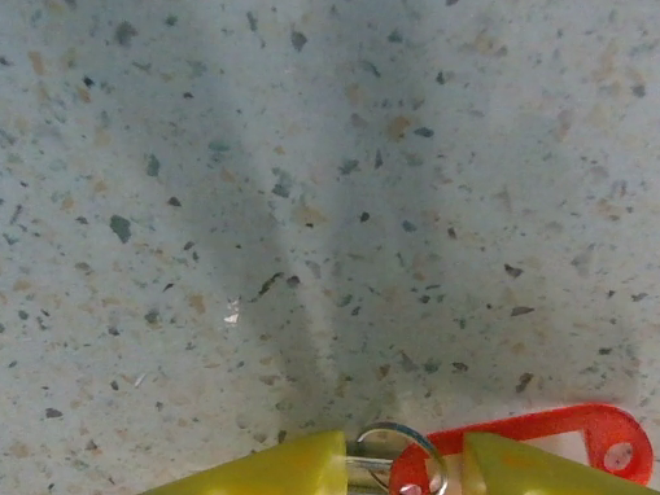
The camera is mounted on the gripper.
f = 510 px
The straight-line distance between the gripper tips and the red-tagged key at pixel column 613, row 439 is 0.039 m.
